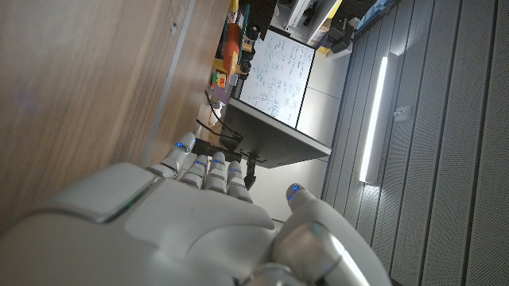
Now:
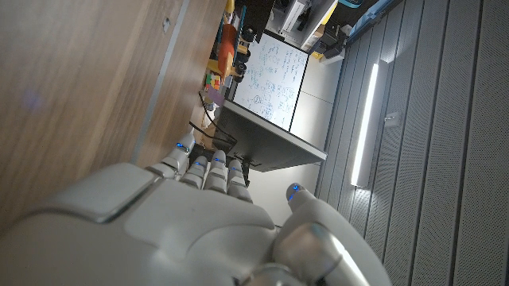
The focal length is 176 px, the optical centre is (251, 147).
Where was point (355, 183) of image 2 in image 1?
[363, 179]
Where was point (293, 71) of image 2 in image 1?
[299, 67]
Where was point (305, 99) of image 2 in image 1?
[311, 95]
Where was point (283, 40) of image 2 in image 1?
[289, 36]
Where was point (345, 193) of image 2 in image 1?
[353, 189]
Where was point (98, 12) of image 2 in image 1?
[116, 24]
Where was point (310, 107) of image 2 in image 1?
[317, 103]
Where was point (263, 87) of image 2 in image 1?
[269, 84]
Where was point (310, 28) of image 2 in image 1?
[316, 23]
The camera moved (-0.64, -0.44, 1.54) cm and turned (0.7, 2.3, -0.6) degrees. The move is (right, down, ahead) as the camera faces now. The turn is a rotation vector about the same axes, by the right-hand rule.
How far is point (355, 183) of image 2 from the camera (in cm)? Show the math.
In image 1: (363, 179)
Lens distortion: small
Without the rotation = (363, 179) rotated by (-0.7, -2.3, 0.6) degrees = (353, 182)
Parallax in x = 353 - 355 = -2 px, too small to triangulate
Depth: about 172.3 cm
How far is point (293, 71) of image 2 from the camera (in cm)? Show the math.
In image 1: (299, 67)
Lens distortion: small, but non-square pixels can throw off triangulation
Depth: about 224.4 cm
